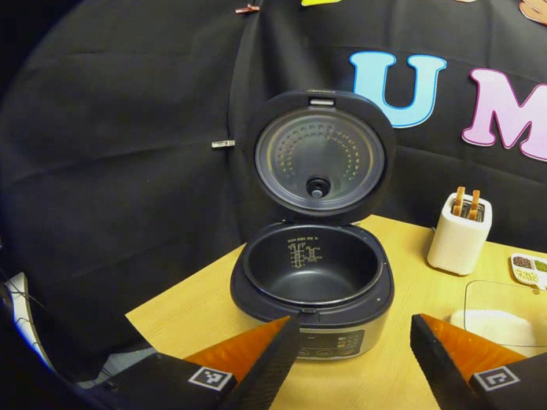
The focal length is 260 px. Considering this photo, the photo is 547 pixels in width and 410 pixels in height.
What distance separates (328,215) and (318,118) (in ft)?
0.64

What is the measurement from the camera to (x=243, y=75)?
961mm

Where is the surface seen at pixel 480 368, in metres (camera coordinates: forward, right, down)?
(0.052, 0.072, 0.077)

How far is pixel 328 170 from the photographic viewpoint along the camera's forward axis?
404 mm

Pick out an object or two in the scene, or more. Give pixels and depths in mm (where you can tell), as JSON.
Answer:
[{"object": "rice cooker", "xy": [312, 282], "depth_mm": 456}, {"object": "white toaster", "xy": [459, 234], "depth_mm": 432}, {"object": "wooden table", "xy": [356, 404]}]

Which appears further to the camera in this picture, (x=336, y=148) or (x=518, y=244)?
(x=518, y=244)

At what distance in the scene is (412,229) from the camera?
702 mm

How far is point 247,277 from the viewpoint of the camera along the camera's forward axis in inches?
12.69

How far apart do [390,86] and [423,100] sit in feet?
0.41

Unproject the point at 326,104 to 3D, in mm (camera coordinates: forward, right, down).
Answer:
(308, 63, -154)

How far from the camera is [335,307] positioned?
0.884 feet

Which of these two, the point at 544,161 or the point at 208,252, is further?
the point at 208,252

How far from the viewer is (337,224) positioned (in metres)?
0.44

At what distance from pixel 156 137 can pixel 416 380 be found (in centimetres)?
100.5

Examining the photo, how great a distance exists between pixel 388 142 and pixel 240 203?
0.87 metres

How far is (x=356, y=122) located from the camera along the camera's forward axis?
31.9 centimetres

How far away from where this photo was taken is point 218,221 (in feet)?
3.70

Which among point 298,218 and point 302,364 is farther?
point 298,218
